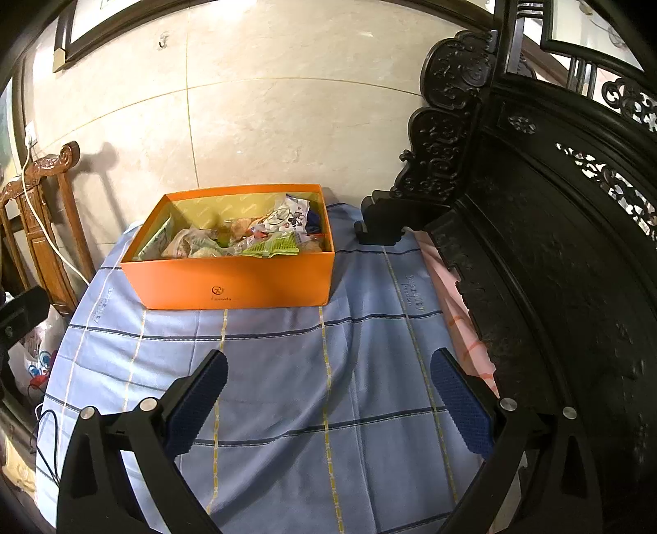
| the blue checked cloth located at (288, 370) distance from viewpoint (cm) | 34 |
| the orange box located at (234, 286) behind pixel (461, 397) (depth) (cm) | 29 |
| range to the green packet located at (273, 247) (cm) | 33 |
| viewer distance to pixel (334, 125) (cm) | 45 |
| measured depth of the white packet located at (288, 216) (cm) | 39 |
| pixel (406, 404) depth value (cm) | 32 |
